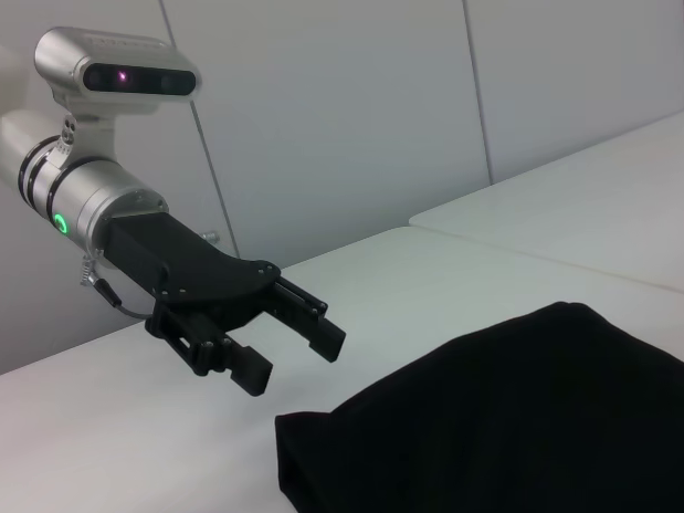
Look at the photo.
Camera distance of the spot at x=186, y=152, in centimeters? 83.8 cm from the camera.
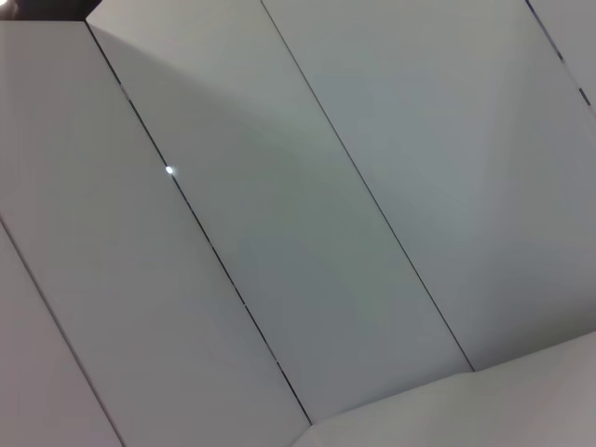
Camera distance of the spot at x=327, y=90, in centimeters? 111.0 cm from the camera.
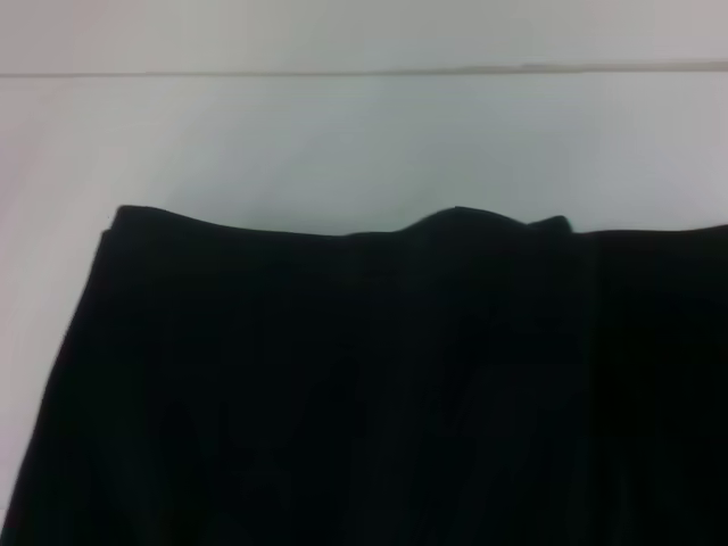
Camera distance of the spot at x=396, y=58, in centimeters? 36.7 cm from the camera.
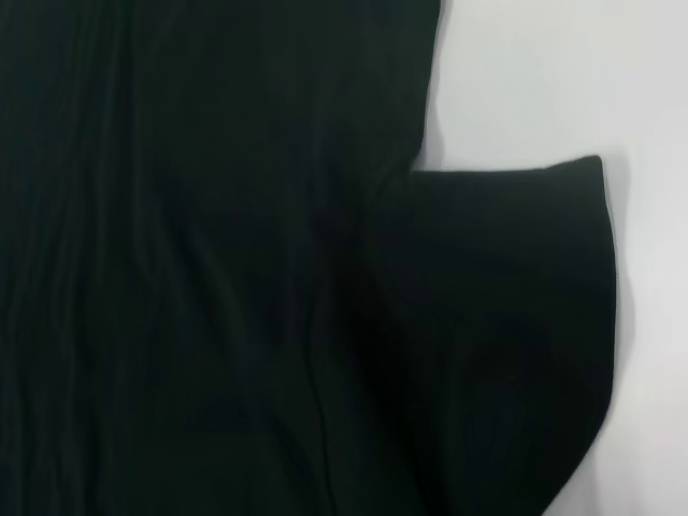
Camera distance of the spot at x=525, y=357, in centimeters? 22.9 cm from the camera.
